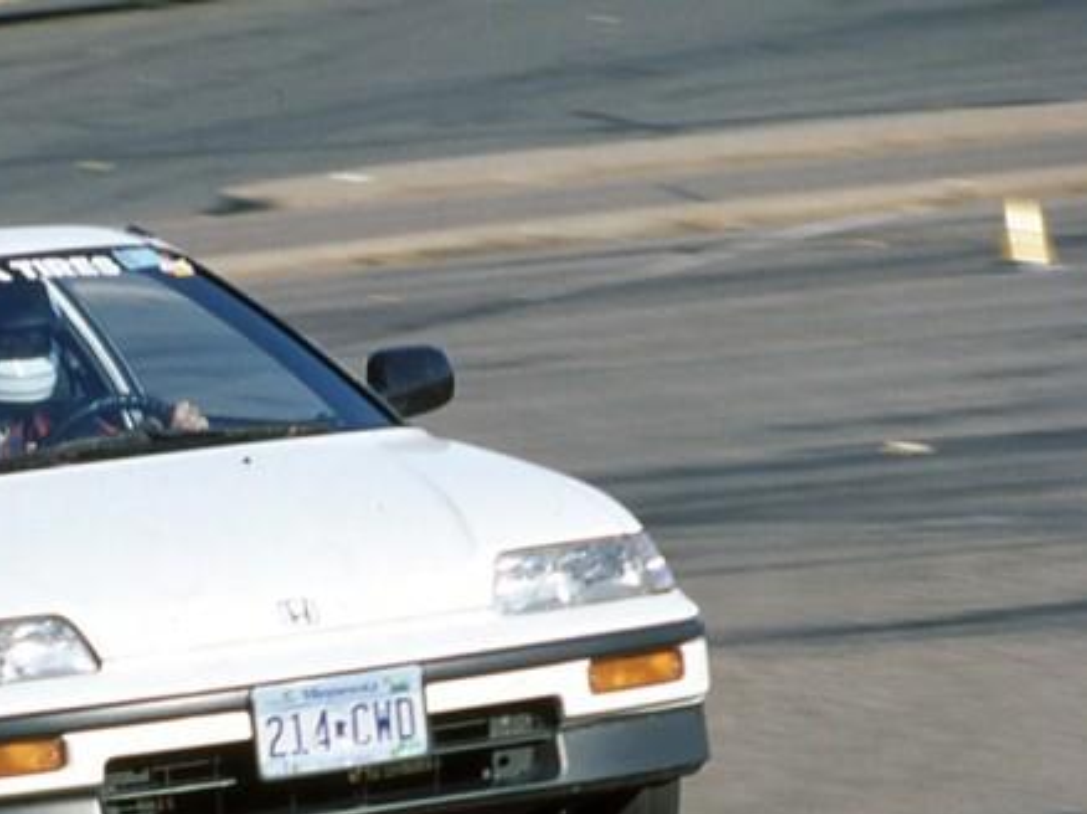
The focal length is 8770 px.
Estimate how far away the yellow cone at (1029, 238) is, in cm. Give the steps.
Edges: (1028, 199), (1028, 268)
Real size ≈ 33.3 cm
Apparent size = 268 − 199 = 69 px
Depth = focal length × real size ÷ apparent size = 8770 × 33.3 ÷ 69 = 4232.5 cm
